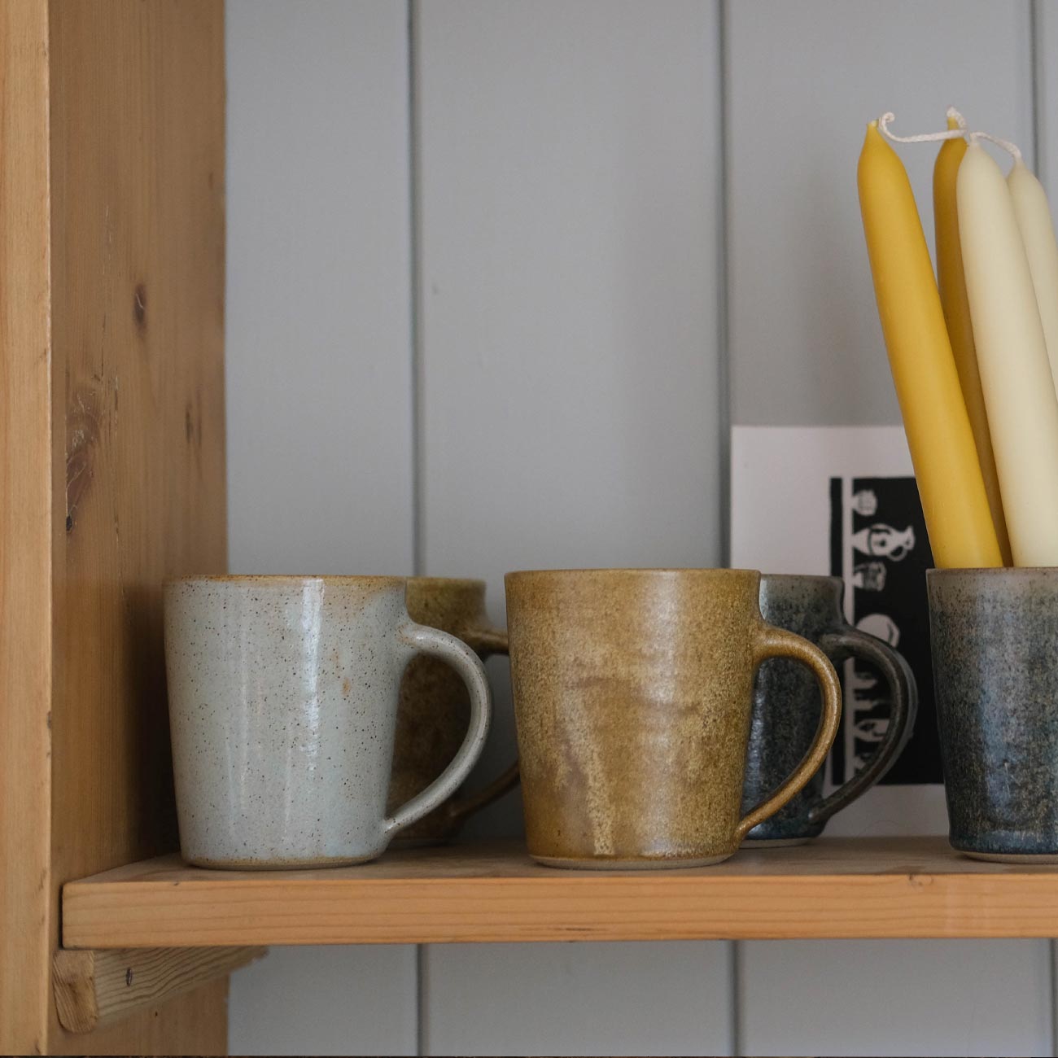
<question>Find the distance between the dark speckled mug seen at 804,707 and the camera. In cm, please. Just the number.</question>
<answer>68</answer>
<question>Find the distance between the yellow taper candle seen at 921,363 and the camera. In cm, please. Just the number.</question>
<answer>64</answer>
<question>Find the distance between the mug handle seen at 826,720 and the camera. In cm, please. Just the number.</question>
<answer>63</answer>
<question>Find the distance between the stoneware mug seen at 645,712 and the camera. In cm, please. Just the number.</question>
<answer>62</answer>
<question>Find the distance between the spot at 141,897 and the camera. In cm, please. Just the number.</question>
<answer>61</answer>
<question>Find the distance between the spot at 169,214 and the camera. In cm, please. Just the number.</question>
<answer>72</answer>
